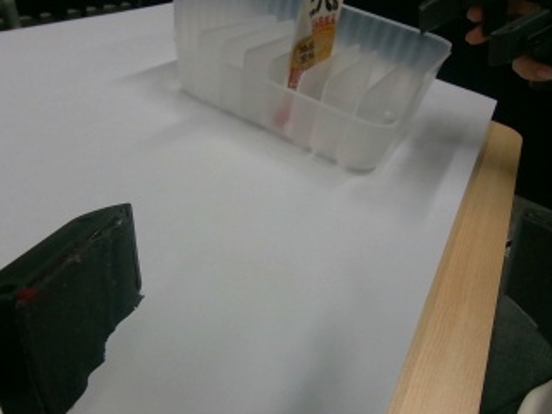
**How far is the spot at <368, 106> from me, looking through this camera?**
314 mm

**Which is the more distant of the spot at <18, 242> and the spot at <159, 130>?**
The spot at <159, 130>

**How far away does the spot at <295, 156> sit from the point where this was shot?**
323 mm

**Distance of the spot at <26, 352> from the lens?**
59 mm

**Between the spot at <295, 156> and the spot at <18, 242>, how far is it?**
206 mm

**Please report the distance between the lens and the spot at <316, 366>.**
186 mm

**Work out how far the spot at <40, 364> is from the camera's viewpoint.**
61 mm

